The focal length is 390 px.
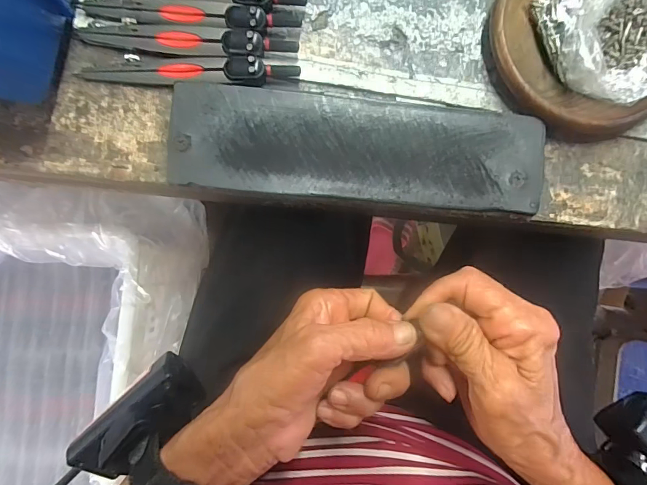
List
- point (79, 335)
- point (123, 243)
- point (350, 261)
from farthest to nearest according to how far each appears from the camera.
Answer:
1. point (79, 335)
2. point (123, 243)
3. point (350, 261)

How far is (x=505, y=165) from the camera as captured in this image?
0.228 m

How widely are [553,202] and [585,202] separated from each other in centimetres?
2.1

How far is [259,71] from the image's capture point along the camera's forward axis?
0.228 meters

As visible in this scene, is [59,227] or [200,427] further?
[59,227]

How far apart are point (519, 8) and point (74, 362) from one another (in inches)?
25.47

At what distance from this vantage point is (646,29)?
8.83 inches

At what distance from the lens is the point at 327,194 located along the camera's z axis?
0.221 m

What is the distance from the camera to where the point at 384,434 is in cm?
26.6

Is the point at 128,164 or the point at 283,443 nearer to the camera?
the point at 283,443

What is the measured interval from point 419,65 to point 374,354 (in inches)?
6.85

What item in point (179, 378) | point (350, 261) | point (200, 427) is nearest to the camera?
point (200, 427)

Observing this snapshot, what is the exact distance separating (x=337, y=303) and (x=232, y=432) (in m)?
0.084

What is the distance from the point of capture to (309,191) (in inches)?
8.68

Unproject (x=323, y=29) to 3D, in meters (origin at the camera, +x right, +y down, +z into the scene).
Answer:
(0.000, -0.130, 0.239)

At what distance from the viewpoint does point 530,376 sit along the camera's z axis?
7.36 inches

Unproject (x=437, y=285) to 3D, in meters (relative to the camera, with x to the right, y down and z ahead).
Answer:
(0.061, 0.023, 0.211)

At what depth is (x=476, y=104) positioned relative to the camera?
0.238 metres

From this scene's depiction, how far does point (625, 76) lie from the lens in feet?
0.731

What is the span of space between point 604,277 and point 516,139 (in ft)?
1.600

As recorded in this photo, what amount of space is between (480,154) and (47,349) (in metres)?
0.612

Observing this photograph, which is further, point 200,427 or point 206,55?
point 206,55

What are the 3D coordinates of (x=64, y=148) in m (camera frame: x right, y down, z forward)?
(-0.150, -0.054, 0.228)
